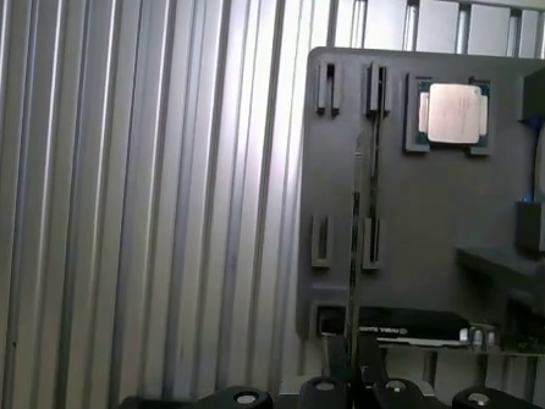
Is the square silver processor chip at pixel <453, 108>'s width bigger than 2cm?
yes
Quick one: depth of the square silver processor chip at pixel <453, 108>, in cm?
34.1cm
